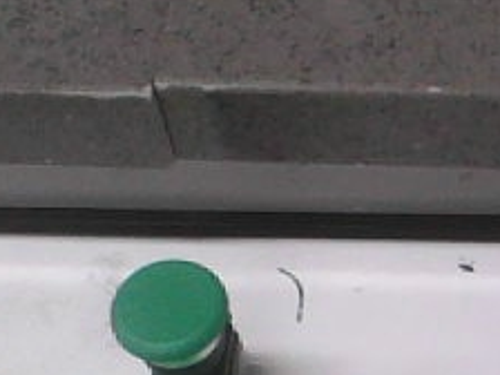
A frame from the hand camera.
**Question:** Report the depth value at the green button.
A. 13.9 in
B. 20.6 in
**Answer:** A.

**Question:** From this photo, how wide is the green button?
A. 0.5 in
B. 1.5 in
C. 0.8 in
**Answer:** B.

